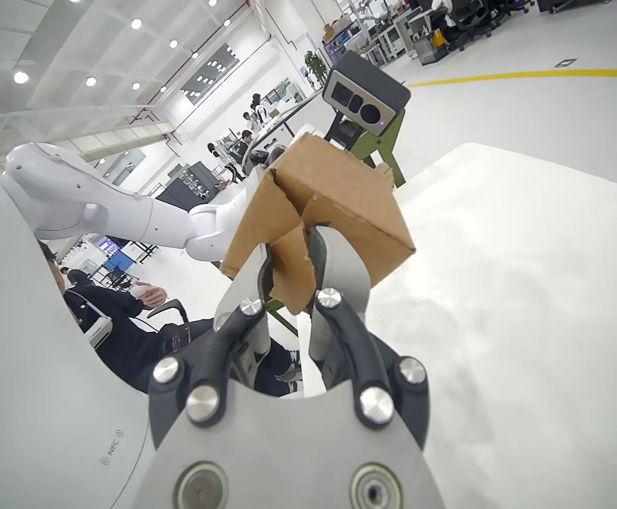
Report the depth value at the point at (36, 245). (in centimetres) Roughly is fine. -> Approximately 25 centimetres.
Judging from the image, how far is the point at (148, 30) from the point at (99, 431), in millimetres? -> approx 7538 millimetres
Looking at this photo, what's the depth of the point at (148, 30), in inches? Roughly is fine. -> I'd say 192 inches.
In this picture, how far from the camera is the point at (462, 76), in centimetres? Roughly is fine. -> Somewhere near 249 centimetres.
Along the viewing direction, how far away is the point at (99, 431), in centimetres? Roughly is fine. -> Close to 25 centimetres.
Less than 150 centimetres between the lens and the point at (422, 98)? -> no
